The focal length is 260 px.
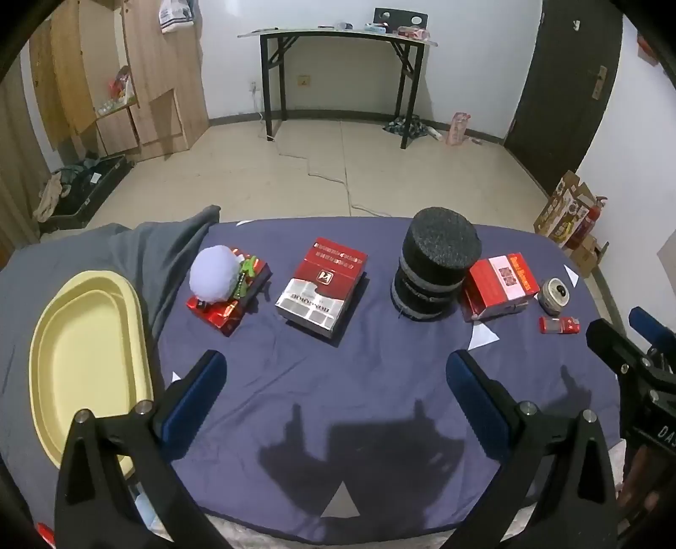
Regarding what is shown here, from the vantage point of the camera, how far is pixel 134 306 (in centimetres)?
21.4

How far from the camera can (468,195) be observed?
112.9 centimetres

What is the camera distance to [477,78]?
3.907ft

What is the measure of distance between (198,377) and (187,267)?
229 millimetres

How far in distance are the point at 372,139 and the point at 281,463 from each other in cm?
157.8

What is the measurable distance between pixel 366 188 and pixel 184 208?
0.821 metres

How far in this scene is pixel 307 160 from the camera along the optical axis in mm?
1206

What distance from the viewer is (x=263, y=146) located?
50.72 inches

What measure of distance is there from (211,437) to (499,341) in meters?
0.315

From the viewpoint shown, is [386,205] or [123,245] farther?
[386,205]

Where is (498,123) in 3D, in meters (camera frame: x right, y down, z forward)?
(1.303, -1.198, 1.453)

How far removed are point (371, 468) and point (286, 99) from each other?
1.897 meters

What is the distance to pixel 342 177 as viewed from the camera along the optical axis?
112.9 cm

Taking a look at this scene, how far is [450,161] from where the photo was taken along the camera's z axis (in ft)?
4.305

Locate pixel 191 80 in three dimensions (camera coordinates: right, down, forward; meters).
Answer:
(-0.887, -1.229, 1.087)

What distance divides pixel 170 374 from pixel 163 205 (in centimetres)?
111.5

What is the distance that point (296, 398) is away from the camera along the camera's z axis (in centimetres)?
21.2

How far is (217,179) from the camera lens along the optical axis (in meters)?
1.107

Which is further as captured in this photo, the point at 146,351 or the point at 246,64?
the point at 246,64

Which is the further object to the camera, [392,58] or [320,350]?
[392,58]

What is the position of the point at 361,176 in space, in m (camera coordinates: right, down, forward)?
(0.137, -0.469, 1.145)
